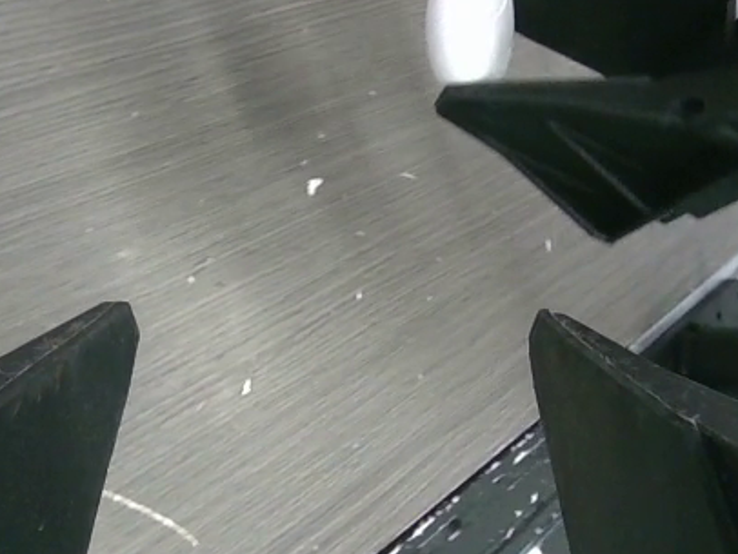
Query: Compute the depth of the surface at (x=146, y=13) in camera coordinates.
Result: Around 12.3 inches.
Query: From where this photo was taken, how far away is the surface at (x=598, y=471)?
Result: 4.5 inches or so.
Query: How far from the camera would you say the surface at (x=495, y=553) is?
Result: Approximately 17.0 inches.
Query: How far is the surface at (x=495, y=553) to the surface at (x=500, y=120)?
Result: My estimate is 11.5 inches.
